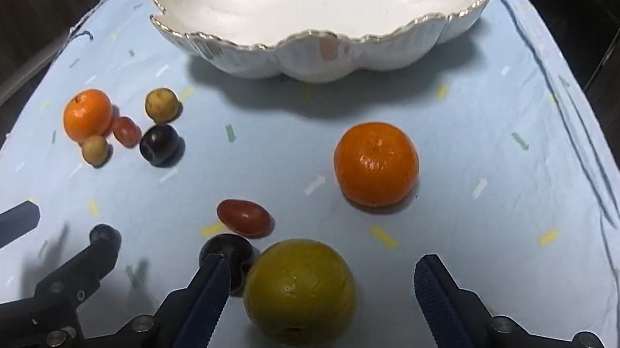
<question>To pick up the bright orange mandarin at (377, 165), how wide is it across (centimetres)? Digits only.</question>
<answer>4.3</answer>
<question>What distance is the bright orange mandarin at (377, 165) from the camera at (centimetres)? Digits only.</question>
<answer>15.5</answer>
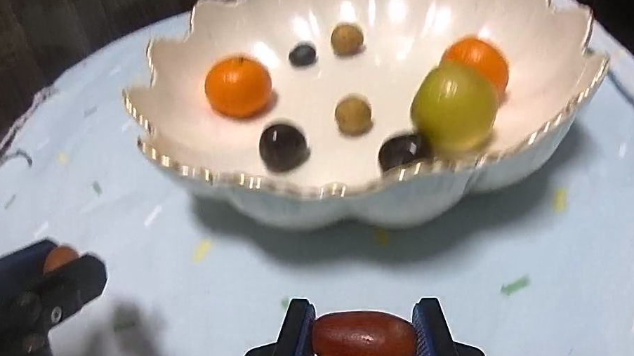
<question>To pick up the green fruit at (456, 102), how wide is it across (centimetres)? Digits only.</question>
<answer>4.3</answer>
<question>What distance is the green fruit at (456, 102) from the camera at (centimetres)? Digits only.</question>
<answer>21.3</answer>
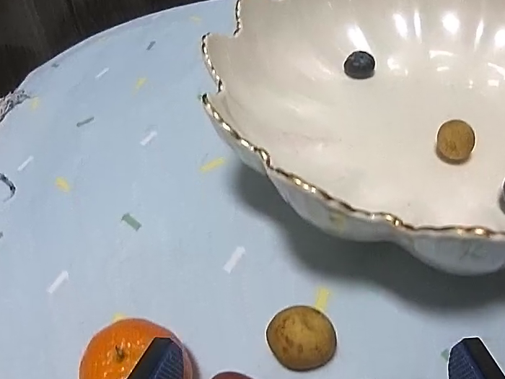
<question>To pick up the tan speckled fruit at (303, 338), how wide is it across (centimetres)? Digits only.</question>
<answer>2.6</answer>
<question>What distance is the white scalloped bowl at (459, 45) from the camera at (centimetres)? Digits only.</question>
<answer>30.8</answer>
